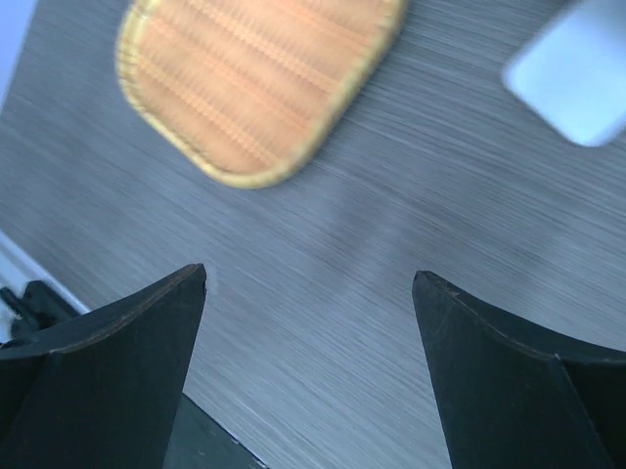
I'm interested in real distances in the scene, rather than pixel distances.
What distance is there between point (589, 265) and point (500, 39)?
143mm

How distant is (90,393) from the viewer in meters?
0.076

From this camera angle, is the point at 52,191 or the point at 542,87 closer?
the point at 542,87

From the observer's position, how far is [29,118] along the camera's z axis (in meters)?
0.380

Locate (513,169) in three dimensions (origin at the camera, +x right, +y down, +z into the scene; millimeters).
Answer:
(119, -39, 228)

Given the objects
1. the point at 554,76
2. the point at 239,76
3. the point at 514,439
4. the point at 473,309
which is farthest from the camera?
the point at 239,76

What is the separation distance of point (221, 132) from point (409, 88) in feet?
0.460

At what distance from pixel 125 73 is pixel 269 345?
0.825 ft

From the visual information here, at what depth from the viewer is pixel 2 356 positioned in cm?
6.0

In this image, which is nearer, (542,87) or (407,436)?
(542,87)

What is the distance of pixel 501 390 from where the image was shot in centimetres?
7.9

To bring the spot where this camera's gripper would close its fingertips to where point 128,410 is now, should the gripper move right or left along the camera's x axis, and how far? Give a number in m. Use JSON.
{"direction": "left", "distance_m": 0.042}

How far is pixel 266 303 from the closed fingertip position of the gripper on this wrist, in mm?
148

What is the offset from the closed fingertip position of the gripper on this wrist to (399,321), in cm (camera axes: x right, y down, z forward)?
(5.9, 4.0, 10.4)

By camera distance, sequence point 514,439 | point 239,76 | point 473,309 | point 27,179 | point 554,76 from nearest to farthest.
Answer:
1. point 514,439
2. point 473,309
3. point 554,76
4. point 239,76
5. point 27,179

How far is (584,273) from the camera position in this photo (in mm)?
216

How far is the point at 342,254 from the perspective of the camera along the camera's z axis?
26.7 cm

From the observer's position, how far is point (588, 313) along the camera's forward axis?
21.6 centimetres

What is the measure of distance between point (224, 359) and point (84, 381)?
0.242 metres

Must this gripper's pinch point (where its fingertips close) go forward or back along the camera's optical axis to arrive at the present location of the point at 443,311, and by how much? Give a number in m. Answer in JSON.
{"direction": "back", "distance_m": 0.035}

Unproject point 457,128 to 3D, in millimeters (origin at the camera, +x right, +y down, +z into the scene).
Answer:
(89, -66, 239)

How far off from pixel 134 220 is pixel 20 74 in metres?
0.211

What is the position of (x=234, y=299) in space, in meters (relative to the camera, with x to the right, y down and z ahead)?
(-0.063, 0.051, 0.299)

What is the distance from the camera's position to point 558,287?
22.1 cm

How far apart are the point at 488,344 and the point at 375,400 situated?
0.648 ft

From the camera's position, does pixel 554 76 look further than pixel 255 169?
No

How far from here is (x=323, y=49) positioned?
0.262 m
